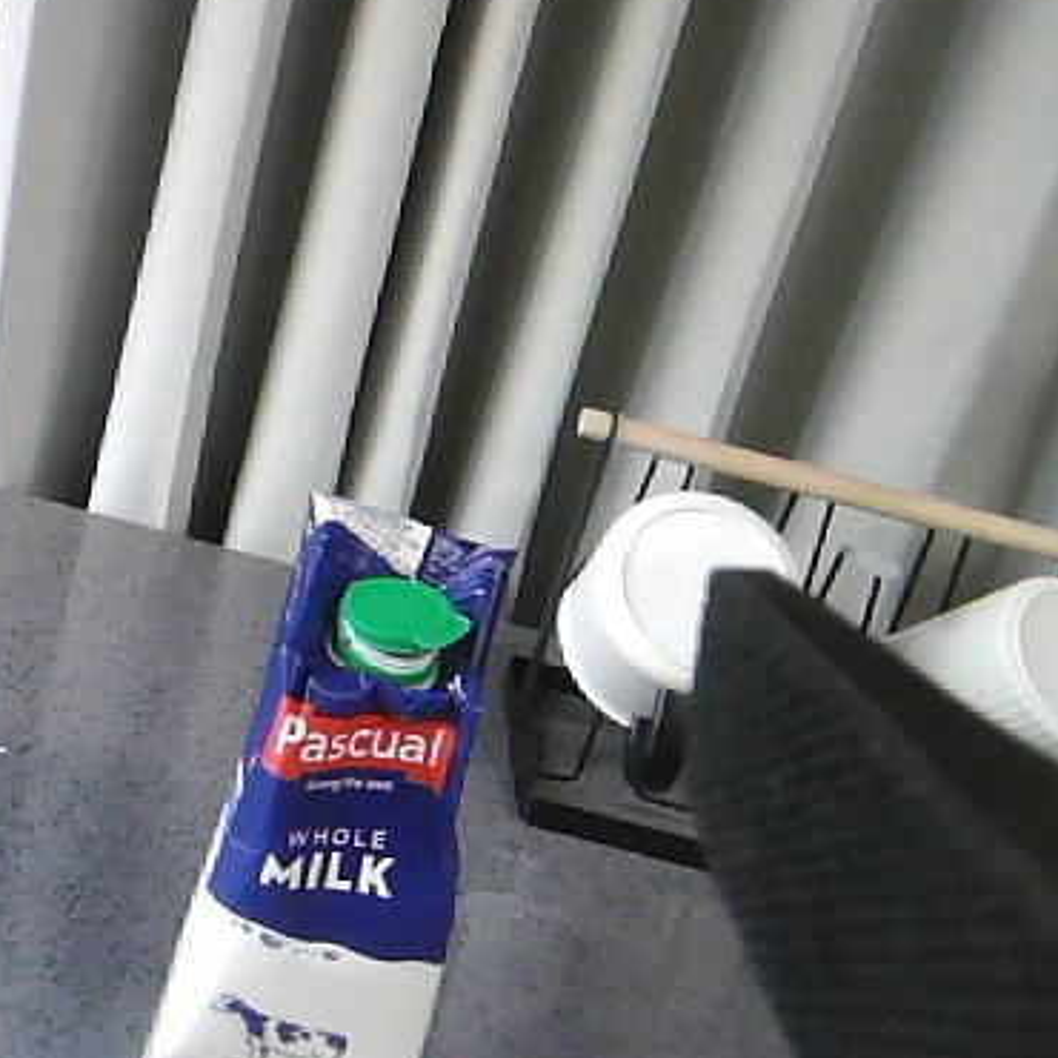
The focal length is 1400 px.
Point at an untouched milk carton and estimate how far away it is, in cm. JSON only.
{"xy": [310, 956], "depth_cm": 37.6}
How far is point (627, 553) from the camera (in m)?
0.60
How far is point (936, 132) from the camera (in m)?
0.73
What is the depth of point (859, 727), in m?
0.09
